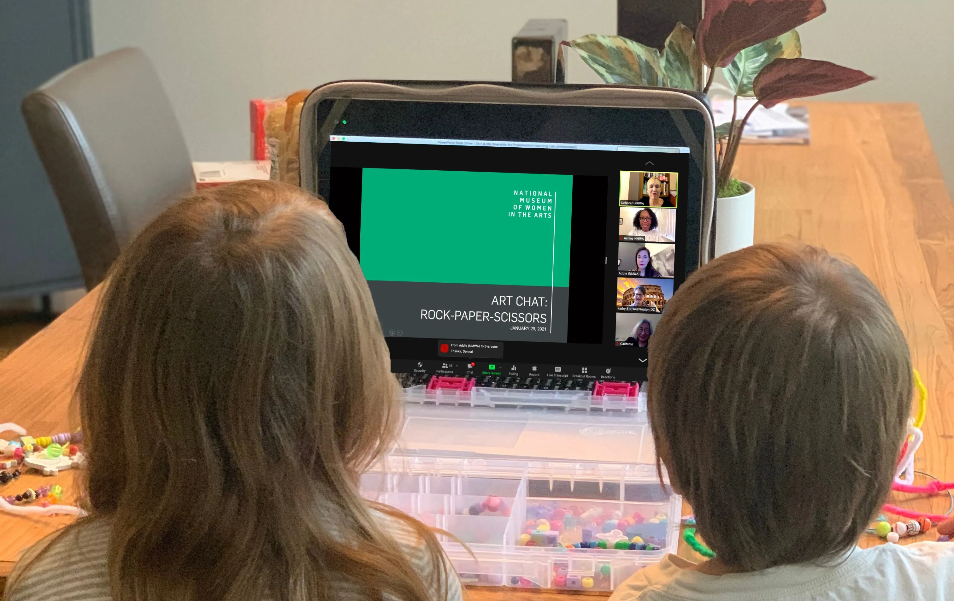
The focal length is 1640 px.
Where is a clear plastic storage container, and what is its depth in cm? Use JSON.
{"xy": [533, 492], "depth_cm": 126.7}
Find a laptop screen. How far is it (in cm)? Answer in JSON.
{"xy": [514, 251], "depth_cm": 136.9}
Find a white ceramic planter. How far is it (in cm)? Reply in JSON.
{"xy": [736, 221], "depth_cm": 149.5}
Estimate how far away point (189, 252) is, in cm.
105.9
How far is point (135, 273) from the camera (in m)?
1.076
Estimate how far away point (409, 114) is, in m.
1.370
